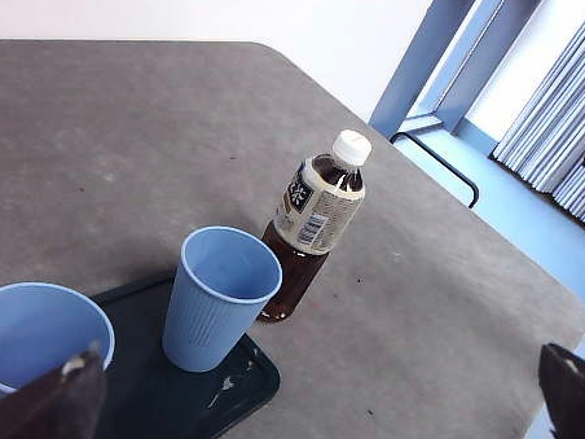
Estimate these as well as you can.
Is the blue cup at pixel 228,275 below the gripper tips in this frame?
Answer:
No.
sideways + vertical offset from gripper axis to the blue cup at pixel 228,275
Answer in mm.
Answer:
84 mm to the left and 151 mm down.
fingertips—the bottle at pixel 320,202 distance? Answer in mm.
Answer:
393 mm.
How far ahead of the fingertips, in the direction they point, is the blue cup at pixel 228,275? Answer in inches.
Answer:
14.2 in.
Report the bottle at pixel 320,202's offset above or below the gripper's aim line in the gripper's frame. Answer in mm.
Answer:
91 mm down.
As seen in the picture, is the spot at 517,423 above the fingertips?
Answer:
No.
